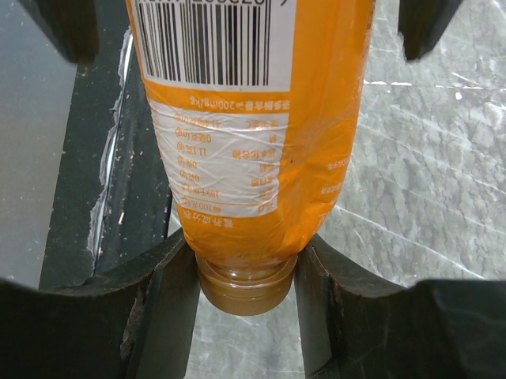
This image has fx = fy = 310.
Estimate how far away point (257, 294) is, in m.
0.111
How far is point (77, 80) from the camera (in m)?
0.318
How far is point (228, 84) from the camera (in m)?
0.062
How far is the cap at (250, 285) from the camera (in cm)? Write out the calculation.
Real size ~ 3.4 cm
Edges: (201, 285), (290, 285)
Apparent size = 290 - 201 = 89 px
Distance from the camera = focal length * real size / apparent size = 310 * 3.4 / 89 = 11.8 cm
